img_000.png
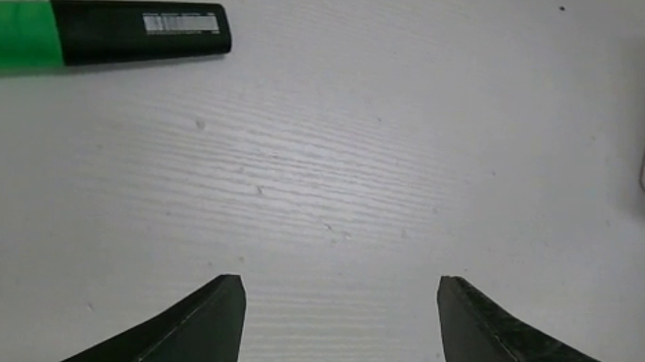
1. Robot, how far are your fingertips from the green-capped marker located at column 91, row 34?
Roughly 15.8cm.
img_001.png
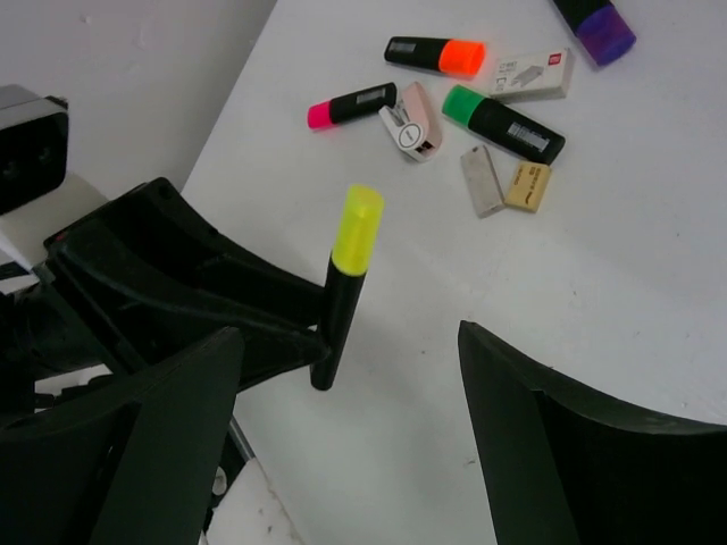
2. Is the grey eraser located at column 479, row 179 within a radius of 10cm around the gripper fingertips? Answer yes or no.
No.
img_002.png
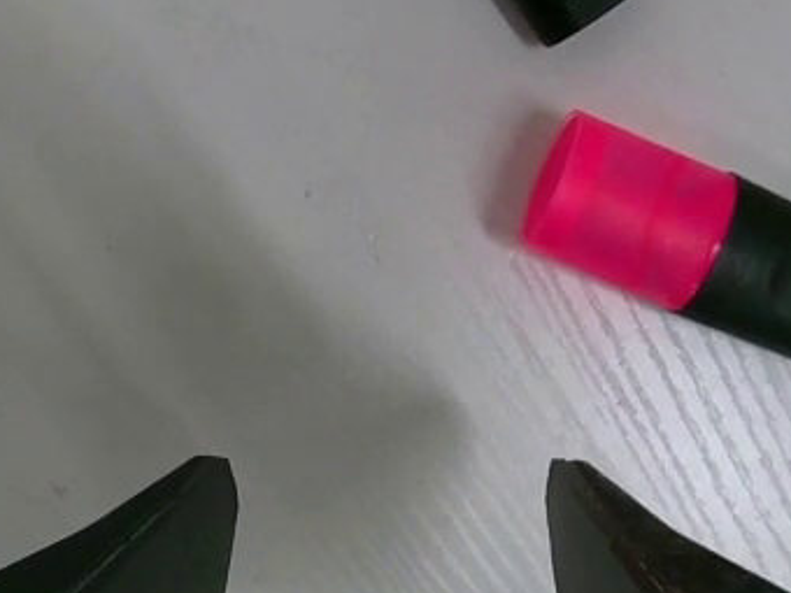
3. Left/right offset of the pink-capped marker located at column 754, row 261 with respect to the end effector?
Right 6.5cm.
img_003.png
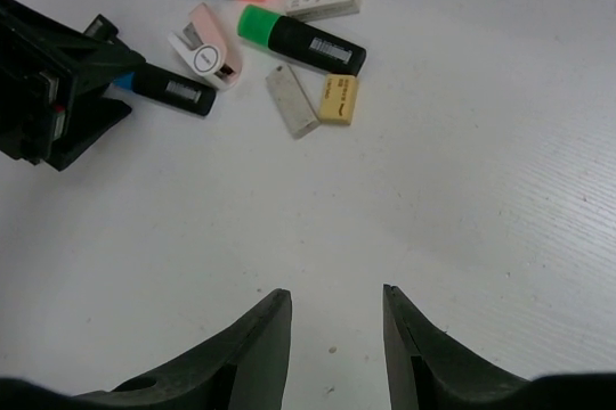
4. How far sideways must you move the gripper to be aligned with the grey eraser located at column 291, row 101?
Left 3.8cm.
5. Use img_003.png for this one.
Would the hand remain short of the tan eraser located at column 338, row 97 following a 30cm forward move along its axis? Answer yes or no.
No.
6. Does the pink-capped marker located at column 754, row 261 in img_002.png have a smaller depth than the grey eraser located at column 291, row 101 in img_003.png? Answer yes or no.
Yes.
